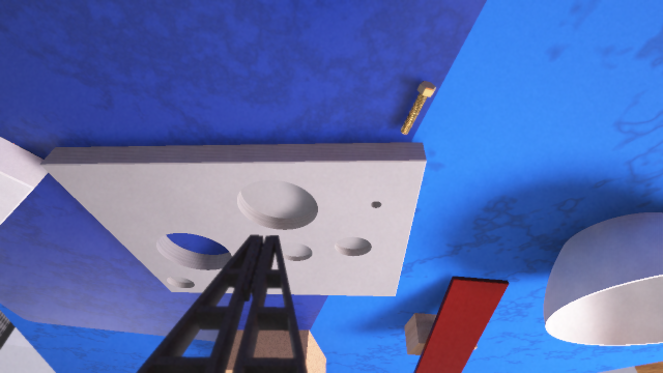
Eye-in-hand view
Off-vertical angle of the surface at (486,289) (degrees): 72
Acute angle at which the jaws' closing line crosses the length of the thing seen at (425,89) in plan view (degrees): 78
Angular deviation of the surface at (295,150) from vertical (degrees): 0
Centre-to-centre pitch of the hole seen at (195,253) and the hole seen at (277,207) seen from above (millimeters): 88
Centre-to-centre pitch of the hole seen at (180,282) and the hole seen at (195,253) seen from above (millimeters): 58
